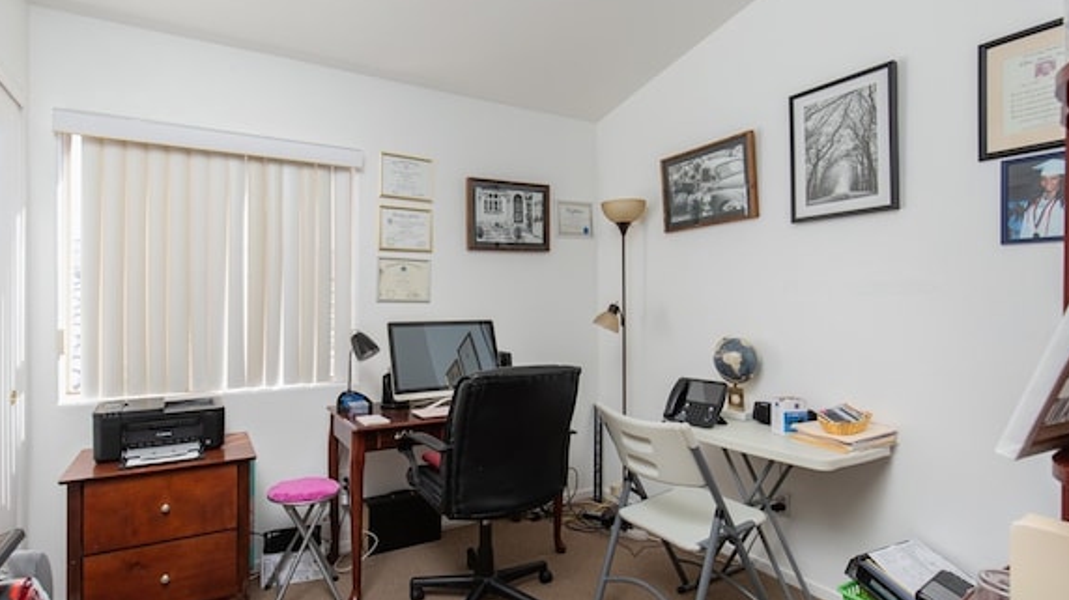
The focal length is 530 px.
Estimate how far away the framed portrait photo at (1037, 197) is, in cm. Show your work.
Edge pixels: (1032, 155), (1032, 242)
Actual size ≈ 28.7 cm
Size in the image = 242 − 155 = 87 px
Depth = focal length × actual size / size in the image = 530 × 28.7 / 87 = 174.8 cm
